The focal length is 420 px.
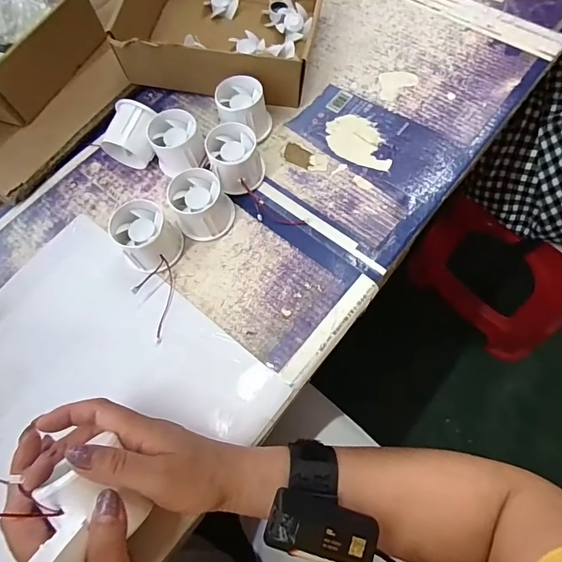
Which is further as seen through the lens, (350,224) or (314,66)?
(314,66)

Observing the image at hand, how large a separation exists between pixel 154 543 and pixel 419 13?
0.638m

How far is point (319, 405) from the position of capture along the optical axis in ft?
1.578

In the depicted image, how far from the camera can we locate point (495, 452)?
100.9 cm

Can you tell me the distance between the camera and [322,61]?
513 millimetres

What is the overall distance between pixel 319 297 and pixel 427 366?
74.8cm

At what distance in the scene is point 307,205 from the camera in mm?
433

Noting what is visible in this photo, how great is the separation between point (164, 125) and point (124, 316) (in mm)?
201

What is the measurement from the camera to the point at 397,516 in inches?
12.18

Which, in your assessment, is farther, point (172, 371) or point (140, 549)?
point (172, 371)

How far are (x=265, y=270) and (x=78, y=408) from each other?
0.193 m

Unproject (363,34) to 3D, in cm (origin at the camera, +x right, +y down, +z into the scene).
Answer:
(10.7, -32.0, 52.4)

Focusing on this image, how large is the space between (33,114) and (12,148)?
0.047 meters

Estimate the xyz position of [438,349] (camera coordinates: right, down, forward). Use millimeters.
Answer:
(393, 166, 1044)

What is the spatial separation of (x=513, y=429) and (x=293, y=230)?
895mm

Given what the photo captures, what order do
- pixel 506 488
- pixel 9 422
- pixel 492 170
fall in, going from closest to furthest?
pixel 506 488, pixel 9 422, pixel 492 170

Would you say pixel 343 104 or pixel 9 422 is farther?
pixel 343 104

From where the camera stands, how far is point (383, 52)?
1.663 feet

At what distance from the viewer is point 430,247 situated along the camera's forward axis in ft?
3.345

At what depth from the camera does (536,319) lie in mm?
896

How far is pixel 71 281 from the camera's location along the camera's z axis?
1.393 feet

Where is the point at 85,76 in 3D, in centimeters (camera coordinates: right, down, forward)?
(-24.9, -26.4, 53.6)

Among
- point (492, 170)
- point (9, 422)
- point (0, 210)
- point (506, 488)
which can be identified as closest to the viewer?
point (506, 488)
